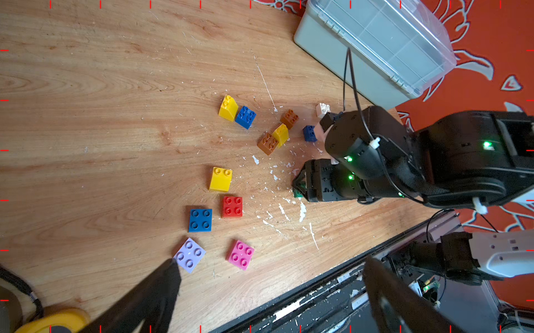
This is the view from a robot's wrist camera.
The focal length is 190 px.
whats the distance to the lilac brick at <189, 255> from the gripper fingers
21.4 centimetres
